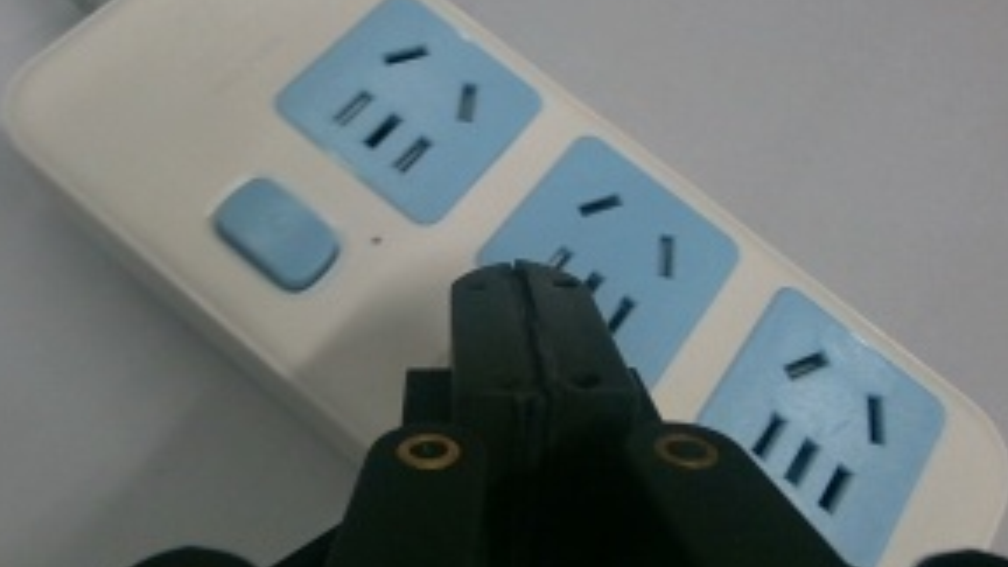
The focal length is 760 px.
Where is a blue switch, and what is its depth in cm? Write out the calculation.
Position in the image: (267, 222)
Edges: (235, 191), (319, 275)
Size in pixels = √((319 - 235)² + (275 - 191)²) = 119 px
True size ≈ 1.9 cm
Distance = focal length · true size / size in pixels = 760 · 1.9 / 119 = 12.1 cm
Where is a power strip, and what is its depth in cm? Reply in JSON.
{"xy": [309, 148], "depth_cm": 12.3}
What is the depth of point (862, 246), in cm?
17.0
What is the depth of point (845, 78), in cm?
18.6
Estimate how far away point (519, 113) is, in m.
0.131
